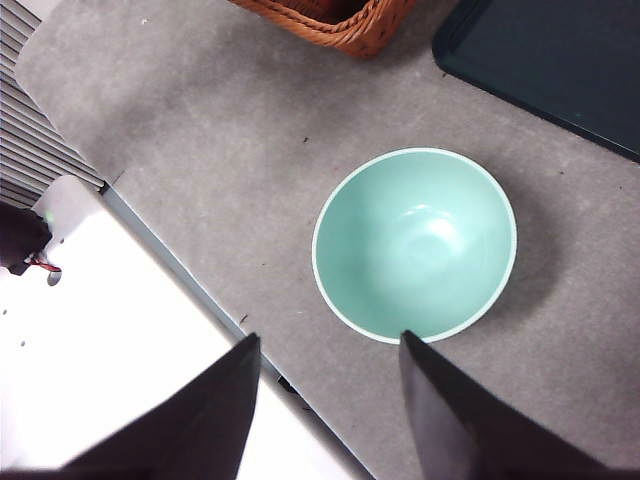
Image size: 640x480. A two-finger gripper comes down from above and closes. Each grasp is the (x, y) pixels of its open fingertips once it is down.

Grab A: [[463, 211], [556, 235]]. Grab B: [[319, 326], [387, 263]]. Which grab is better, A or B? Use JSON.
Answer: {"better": "B", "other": "slips"}

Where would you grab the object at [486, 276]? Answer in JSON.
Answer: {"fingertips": [[329, 318], [384, 275]]}

